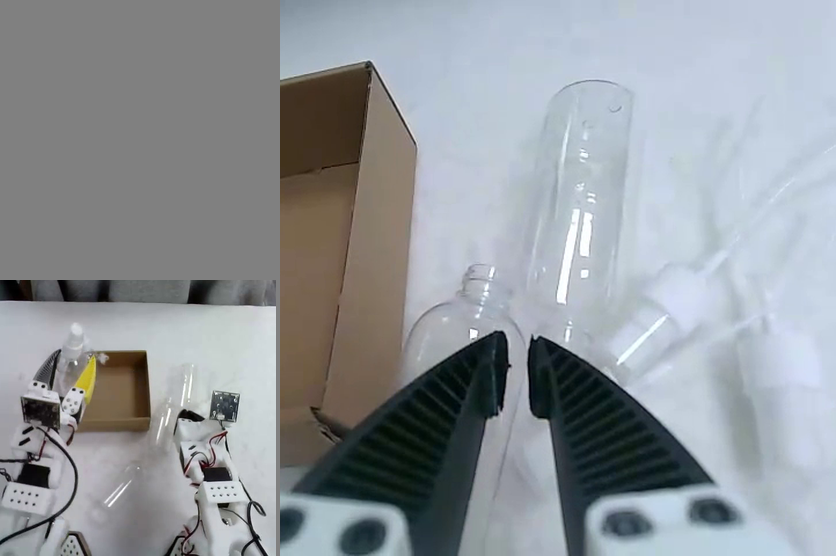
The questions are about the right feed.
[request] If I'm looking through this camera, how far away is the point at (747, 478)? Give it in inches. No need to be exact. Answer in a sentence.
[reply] The range from the camera to the point at (747, 478) is 7 in.
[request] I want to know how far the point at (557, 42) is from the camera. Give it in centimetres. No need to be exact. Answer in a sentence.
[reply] The depth of the point at (557, 42) is 31 cm.
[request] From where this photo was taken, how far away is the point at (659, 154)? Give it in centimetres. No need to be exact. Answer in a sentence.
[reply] The camera is separated from the point at (659, 154) by 25 cm.
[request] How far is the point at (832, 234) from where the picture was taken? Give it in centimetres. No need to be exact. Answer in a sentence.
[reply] The point at (832, 234) lies at roughly 22 cm from the camera.
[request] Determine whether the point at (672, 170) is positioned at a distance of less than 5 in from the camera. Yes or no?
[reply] No.
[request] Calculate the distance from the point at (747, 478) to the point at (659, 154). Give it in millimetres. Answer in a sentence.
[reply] The direct distance between the point at (747, 478) and the point at (659, 154) works out to 150 mm.
